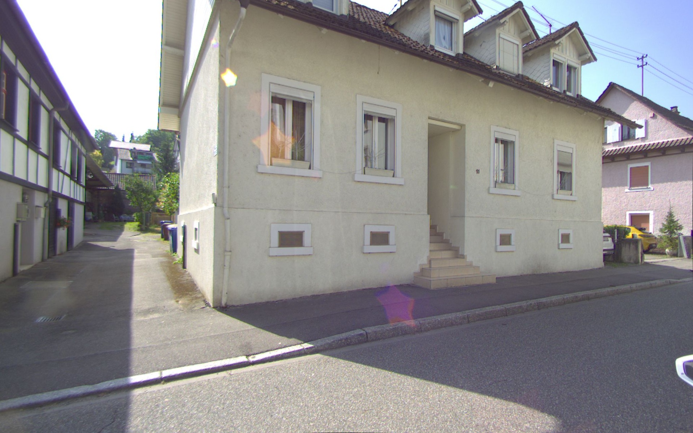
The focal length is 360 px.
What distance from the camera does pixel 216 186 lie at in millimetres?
6291

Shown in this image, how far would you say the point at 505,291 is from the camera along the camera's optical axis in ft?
25.8

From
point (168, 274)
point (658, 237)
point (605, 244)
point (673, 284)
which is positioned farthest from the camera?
point (658, 237)

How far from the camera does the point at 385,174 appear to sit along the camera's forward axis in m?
8.06

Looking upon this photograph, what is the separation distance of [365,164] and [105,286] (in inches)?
252

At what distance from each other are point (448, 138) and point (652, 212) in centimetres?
1762

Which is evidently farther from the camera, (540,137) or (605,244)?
(605,244)

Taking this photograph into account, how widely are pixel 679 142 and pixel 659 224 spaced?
4466 mm

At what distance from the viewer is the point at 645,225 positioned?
20243mm

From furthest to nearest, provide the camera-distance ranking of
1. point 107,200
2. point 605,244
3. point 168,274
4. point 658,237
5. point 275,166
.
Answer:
point 107,200 → point 658,237 → point 605,244 → point 168,274 → point 275,166

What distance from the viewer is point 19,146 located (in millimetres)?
8841

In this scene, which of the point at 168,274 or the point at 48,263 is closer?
the point at 168,274

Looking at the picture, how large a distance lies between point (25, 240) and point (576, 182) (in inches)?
676

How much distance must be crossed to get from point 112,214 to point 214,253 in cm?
4130

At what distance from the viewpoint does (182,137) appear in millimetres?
11237

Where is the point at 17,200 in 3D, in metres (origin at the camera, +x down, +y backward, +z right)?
(-0.43, -8.64, -8.07)

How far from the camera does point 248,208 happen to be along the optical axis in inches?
257

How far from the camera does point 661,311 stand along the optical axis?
6.49m

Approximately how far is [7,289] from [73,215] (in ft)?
37.0

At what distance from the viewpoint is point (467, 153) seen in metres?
9.49

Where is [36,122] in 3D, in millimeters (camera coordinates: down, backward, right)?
(-2698, -10272, -9030)

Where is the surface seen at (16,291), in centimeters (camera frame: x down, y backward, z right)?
(136, -694, -650)
